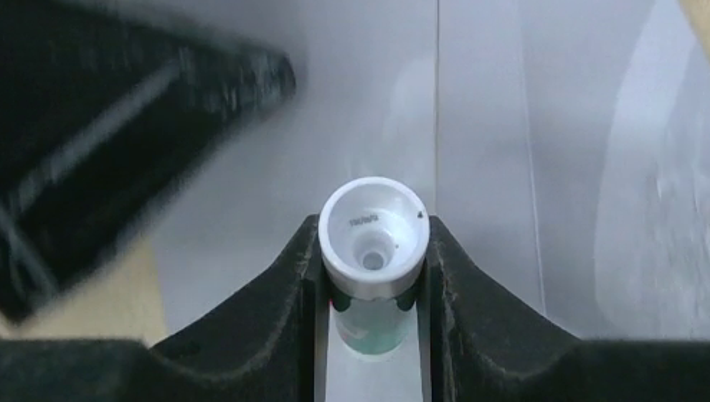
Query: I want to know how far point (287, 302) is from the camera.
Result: 10.5 cm
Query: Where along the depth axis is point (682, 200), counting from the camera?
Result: 16.6 cm
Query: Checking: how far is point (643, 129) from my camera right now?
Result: 16.4 cm
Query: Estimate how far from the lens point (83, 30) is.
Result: 11.7 cm
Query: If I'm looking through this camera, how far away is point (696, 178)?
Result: 16.4 cm
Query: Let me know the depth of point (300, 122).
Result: 17.3 cm
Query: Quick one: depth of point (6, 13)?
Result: 10.5 cm
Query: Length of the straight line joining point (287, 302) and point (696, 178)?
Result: 12.2 cm
